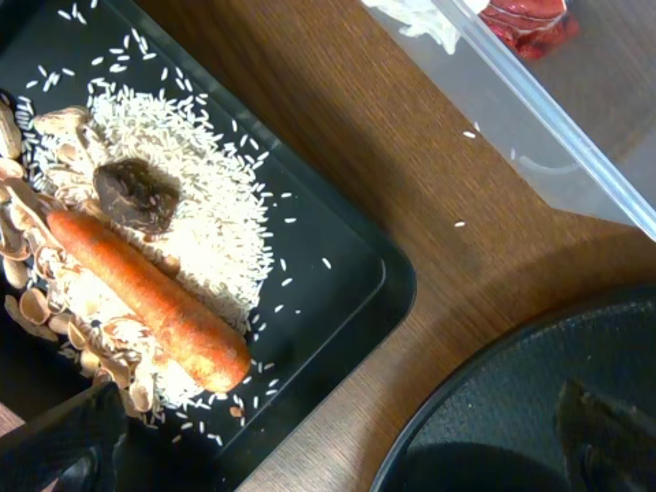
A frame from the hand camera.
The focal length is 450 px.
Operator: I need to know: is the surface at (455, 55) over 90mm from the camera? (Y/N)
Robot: Y
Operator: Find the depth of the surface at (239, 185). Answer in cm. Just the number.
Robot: 24.3
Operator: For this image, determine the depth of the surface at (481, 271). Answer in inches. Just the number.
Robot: 9.9
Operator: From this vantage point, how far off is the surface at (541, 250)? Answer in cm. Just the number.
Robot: 25.0
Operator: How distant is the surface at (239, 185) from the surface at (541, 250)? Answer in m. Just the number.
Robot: 0.175
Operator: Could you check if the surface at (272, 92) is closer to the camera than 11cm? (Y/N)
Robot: N
